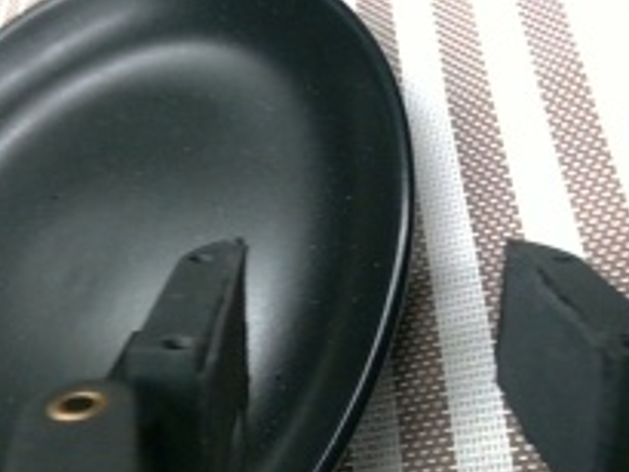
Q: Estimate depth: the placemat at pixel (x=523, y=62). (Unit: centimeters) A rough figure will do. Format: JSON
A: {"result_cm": 17}
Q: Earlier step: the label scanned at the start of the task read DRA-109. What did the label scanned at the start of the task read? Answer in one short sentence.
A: The label read DRA-109.
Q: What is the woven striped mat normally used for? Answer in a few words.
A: Protecting the table during meals
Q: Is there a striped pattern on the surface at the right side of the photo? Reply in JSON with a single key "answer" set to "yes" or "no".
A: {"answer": "yes"}
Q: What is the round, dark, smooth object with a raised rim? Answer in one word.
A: Plate
